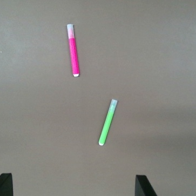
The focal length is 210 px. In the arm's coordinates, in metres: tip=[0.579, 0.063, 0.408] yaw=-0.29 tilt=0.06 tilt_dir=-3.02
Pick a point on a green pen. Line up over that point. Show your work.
Green pen: pixel (107, 122)
Spot straight below the gripper: (92, 104)
Offset right in the picture ≈ 0.041 m
Offset up in the picture ≈ -0.047 m
Picture right, in the arm's axes = (cos(yaw), sin(yaw)) = (cos(-0.29), sin(-0.29)) = (0.958, -0.286)
Picture up, in the arm's axes = (-sin(yaw), cos(yaw)) = (0.286, 0.958)
Move = offset right × picture right + offset up × picture up = 0.041 × (0.958, -0.286) + (-0.047) × (0.286, 0.958) = (0.026, -0.057) m
Goal = tip + move = (0.579, 0.063) + (0.026, -0.057) = (0.605, 0.006) m
Length of the move = √(0.026² + (-0.057)²) = 0.063 m
Lined up to begin with (within 0.02 m)? 0.063 ≥ 0.02, so no
